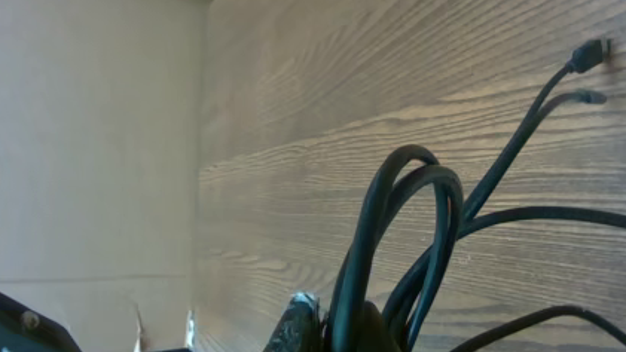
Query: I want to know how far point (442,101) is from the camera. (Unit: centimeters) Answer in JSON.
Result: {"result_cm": 40.4}
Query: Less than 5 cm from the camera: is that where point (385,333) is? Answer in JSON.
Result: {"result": false}
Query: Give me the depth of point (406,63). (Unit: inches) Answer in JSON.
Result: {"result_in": 17.7}
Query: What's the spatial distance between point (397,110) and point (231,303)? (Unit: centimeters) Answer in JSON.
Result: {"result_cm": 52.8}
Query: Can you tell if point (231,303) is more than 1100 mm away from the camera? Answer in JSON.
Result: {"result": false}
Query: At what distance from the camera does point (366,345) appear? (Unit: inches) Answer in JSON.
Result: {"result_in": 2.9}
